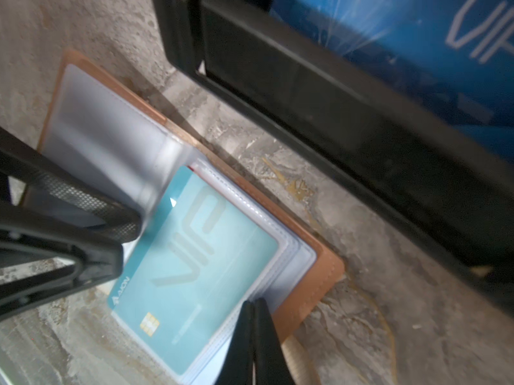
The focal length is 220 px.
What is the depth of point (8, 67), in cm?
14.2
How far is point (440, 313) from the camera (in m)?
0.082
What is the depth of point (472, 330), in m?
0.080
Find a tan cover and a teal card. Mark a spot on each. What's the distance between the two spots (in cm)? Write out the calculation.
Tan cover: at (324, 271), depth ≈ 9.2 cm
Teal card: at (202, 253), depth ≈ 9.9 cm
Gap across the image ≈ 5.4 cm
Depth gap = 9.9 - 9.2 = 0.7 cm
Distance = sqrt(gap across the image^2 + depth gap^2) = sqrt(5.4^2 + 0.7^2) = 5.4 cm
